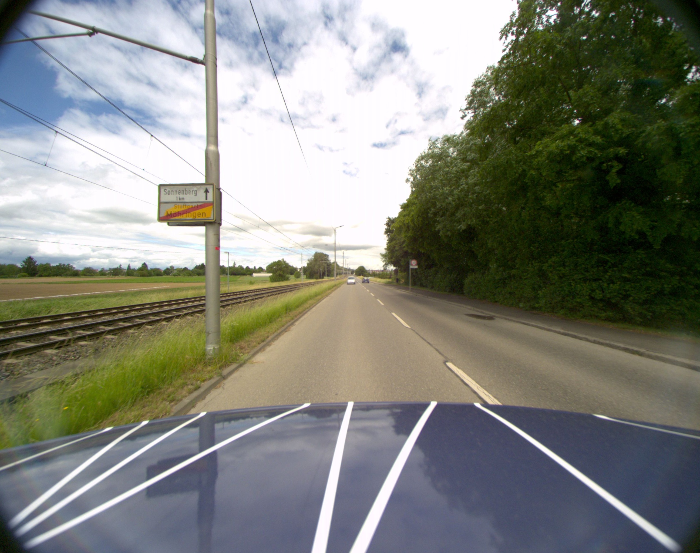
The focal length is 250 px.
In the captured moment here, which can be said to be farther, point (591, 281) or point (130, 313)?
point (130, 313)

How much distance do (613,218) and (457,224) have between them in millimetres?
7579

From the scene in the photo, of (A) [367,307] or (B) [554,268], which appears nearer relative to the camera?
(B) [554,268]

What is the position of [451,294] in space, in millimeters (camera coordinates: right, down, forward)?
(8704, 1357, 21287)

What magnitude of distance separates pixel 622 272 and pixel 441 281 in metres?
16.3

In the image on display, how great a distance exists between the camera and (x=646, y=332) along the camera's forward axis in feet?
25.5

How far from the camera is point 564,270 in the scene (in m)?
9.05

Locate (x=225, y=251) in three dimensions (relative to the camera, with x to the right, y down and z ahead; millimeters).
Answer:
(-16203, -3568, 31729)

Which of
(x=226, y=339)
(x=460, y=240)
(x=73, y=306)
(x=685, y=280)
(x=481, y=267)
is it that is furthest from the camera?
(x=73, y=306)

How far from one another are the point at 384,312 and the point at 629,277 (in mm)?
8007

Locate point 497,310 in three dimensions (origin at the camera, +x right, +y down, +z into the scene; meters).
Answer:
(6.81, 1.45, 11.47)

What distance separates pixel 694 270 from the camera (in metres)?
7.05

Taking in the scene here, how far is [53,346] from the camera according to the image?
21.2 ft

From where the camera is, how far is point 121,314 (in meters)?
10.8

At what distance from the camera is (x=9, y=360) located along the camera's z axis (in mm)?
4959

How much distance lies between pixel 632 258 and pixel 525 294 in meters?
3.77

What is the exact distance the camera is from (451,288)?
72.1 ft

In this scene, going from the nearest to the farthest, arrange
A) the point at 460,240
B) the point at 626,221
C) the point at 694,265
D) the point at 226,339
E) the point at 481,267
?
the point at 226,339 < the point at 626,221 < the point at 694,265 < the point at 460,240 < the point at 481,267

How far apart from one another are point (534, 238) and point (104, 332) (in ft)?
53.9

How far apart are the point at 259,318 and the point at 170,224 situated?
4.24 m

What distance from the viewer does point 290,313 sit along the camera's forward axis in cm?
1034

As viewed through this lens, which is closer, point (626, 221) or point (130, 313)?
point (626, 221)

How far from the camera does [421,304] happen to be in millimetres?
14113
